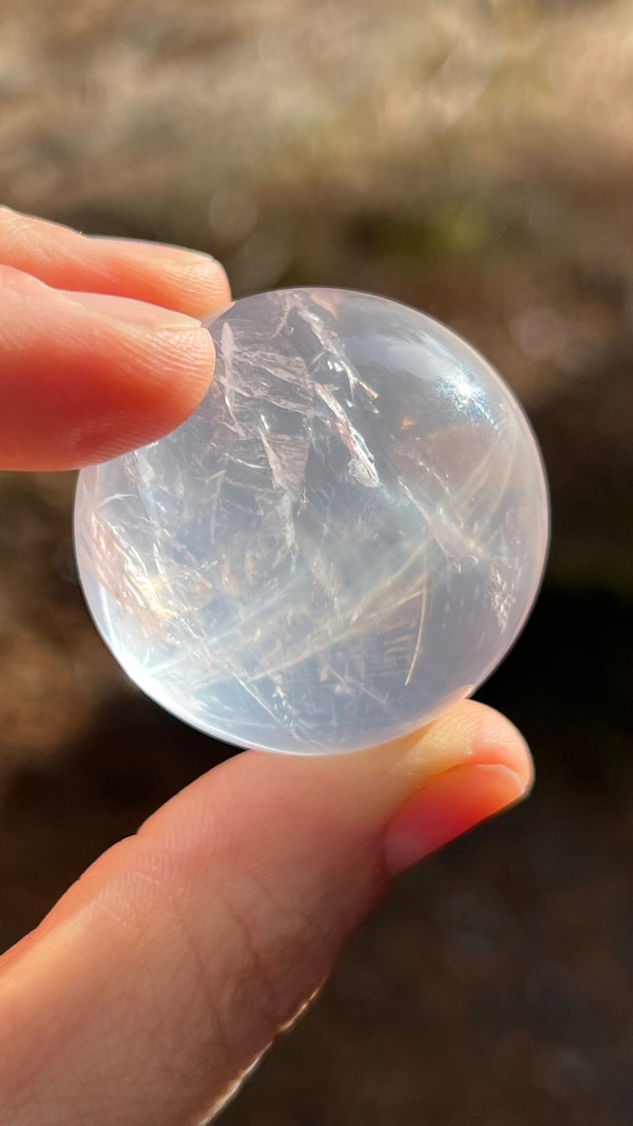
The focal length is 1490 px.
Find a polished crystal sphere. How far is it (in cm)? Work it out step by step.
Position in the image: (322, 529)
Edges: (150, 695), (487, 364)
Span in the image = √((487 - 150)² + (695 - 364)²) = 472 px
Actual span ≈ 4.2 cm
Depth = focal length · actual span / span in the image = 1490 · 4.2 / 472 = 13.3 cm
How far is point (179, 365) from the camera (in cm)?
12.9
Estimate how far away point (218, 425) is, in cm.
13.2
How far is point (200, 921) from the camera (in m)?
0.144
